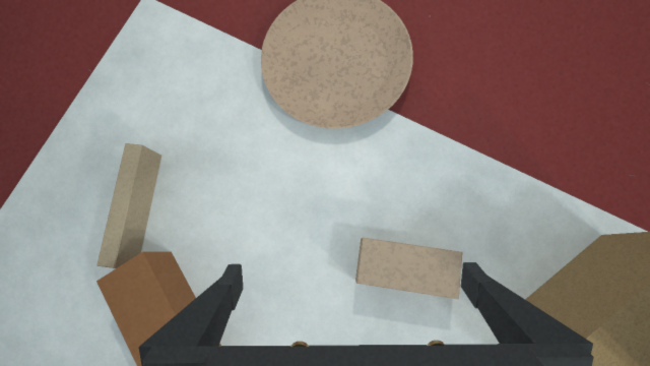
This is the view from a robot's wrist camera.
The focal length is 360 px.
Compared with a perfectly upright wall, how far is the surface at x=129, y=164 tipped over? 90 degrees.
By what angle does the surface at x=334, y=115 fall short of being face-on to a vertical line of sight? 27 degrees.
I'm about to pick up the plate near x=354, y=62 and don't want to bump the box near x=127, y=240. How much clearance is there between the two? 12.2 centimetres.
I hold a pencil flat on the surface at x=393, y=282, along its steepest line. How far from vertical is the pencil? 89 degrees.
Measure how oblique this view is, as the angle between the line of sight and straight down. 11 degrees.
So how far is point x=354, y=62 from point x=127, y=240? 26.7 centimetres.
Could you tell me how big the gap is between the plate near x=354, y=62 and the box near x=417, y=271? 10.1 centimetres.
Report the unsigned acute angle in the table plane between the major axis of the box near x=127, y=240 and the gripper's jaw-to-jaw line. 82 degrees.
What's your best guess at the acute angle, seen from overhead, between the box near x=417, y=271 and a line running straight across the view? 8 degrees.
